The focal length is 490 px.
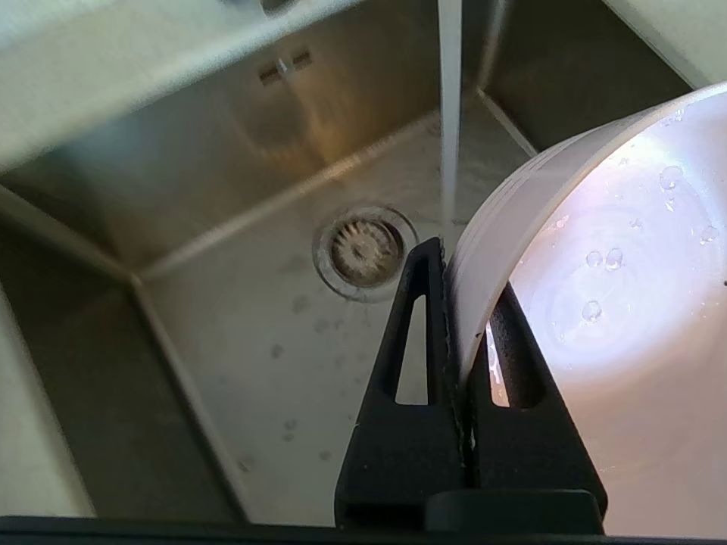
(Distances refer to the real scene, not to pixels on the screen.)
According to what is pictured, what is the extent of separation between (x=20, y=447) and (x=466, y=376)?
0.294m

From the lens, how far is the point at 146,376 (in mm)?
470

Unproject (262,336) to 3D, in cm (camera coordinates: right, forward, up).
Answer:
(-10.5, 52.7, -6.6)

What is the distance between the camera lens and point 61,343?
0.368 m

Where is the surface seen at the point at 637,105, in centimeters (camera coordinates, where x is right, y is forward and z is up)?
(23.4, 40.5, 14.3)

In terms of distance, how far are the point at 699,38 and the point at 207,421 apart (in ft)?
1.765

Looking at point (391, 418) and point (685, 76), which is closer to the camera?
point (391, 418)

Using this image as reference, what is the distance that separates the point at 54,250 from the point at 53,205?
0.039 meters

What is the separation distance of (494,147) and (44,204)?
0.449 metres

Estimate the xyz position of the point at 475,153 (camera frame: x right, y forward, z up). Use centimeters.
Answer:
(13.3, 57.8, 14.2)

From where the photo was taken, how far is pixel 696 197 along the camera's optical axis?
14.5 centimetres

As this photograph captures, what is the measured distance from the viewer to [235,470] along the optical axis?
0.482 meters

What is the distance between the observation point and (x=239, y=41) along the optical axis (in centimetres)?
39.2

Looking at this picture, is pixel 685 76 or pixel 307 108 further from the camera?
pixel 307 108

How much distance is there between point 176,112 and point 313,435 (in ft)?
1.037

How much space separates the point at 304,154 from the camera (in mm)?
523

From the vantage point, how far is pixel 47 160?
0.385 m

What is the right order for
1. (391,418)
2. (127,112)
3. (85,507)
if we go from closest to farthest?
(391,418) < (85,507) < (127,112)

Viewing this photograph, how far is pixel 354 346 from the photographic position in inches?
20.45

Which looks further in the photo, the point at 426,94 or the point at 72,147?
the point at 426,94

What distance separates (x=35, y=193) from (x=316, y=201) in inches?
10.57

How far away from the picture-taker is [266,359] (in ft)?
1.697

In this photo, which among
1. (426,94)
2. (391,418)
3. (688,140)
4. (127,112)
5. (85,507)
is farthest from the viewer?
(426,94)
